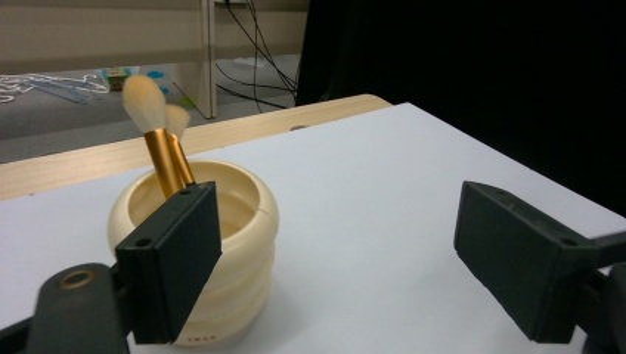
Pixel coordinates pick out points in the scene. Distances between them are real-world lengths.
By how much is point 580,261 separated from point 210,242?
0.286 feet

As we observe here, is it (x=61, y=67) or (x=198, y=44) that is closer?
(x=61, y=67)

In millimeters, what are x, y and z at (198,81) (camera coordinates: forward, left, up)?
(1727, 618, 517)

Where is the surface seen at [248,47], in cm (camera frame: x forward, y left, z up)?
(168.7, 33.8, 68.4)

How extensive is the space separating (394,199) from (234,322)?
0.793 ft

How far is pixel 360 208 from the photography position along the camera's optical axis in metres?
0.368

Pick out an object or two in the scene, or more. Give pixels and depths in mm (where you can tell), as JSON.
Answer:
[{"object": "cup", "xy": [226, 244]}, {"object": "brushes", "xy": [157, 133], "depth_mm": 202}]

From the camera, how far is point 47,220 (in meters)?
0.288

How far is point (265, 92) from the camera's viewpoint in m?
2.101

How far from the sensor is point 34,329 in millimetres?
49

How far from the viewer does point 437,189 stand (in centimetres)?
42.1

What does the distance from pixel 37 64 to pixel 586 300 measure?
167.1cm

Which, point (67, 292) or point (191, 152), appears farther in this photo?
point (191, 152)

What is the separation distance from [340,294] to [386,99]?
3.964ft

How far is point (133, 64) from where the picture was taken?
1.418 metres

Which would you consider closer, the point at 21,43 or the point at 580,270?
the point at 580,270

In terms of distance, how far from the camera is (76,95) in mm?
1757

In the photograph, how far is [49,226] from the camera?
0.927ft
